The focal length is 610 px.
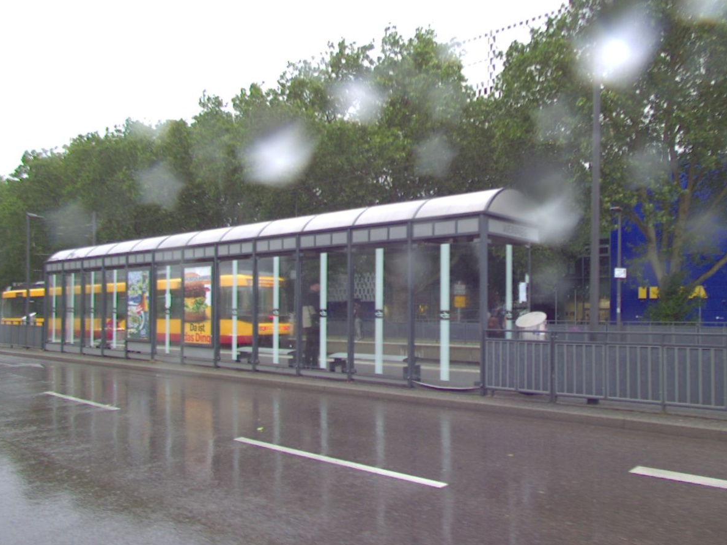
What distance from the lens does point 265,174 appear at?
36.7 m

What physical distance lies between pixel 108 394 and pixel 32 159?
48.3m

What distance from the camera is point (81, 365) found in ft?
54.2

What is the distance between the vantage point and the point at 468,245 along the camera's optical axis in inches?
436

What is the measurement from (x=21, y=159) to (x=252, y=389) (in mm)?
55179

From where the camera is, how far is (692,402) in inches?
273

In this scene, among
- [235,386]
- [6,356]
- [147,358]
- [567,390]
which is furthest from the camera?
[6,356]

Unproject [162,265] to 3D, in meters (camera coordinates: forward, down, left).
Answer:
(15.62, -0.17, 5.04)

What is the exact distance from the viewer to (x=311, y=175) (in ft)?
126

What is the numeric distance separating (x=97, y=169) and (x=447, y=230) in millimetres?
49493

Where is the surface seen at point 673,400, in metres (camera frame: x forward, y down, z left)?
(7.02, 1.47, -3.67)

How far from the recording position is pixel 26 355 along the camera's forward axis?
19619 millimetres

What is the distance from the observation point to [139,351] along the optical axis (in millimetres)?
15802

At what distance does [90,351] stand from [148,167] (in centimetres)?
3300

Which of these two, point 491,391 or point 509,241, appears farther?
point 509,241

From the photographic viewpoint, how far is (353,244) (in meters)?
10.7

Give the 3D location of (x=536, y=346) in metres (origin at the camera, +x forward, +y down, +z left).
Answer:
(8.25, 0.99, -2.38)

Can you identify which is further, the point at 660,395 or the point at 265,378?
the point at 265,378

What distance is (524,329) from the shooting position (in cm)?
874

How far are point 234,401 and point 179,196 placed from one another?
44793 mm

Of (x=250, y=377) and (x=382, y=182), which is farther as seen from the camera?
(x=382, y=182)

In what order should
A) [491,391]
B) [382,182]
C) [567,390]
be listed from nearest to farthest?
[567,390], [491,391], [382,182]

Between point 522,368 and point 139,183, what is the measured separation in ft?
158
